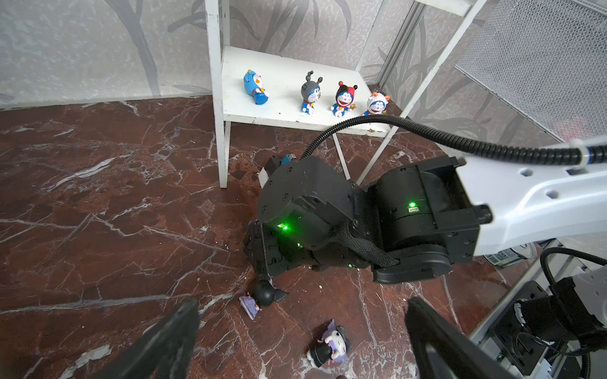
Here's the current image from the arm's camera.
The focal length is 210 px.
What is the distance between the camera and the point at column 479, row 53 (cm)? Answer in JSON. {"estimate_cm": 60.3}
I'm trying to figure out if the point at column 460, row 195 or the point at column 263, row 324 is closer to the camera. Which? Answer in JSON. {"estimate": "point at column 460, row 195"}
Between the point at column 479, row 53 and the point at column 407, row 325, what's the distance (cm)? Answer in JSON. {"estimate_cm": 80.0}
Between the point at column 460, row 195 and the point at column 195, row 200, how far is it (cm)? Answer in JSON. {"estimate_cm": 39.3}
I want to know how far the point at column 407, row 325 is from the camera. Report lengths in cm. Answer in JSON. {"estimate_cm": 9.3}
